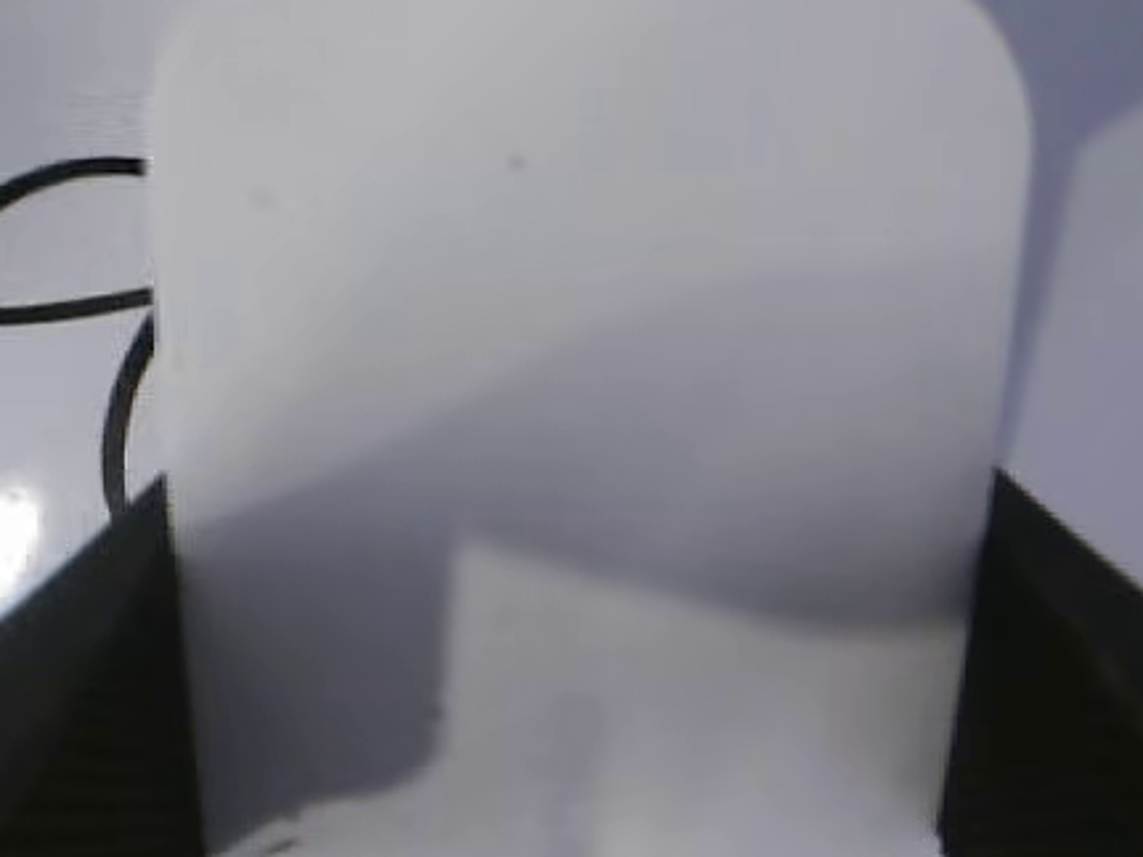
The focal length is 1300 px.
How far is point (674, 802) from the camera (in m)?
0.107
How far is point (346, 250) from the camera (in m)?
0.093
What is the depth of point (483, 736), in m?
0.105
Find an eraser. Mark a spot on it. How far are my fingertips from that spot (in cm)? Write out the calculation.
Where the fingertips would meet: pixel (571, 525), depth ≈ 12.1 cm
Eraser: pixel (579, 274), depth ≈ 9.4 cm
Forward = object depth - fingertip depth = 9.4 - 12.1 = -2.7 cm
Right of the fingertips ≈ 0.1 cm
Down from the fingertips ≈ -2.4 cm
Total distance = √(forward² + right² + down²) = √((-2.7)² + 0.1² + (-2.4)²) = 3.6 cm
